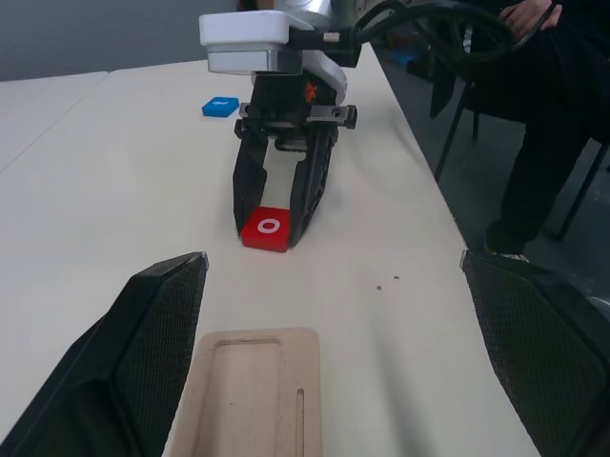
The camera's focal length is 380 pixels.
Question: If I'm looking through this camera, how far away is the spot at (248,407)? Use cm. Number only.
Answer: 18

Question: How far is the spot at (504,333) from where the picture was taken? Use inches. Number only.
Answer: 3

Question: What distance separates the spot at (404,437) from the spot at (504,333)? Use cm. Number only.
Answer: 11

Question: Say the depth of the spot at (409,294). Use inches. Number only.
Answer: 9

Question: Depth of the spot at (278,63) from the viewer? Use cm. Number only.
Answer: 19

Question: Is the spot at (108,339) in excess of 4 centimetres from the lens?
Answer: Yes

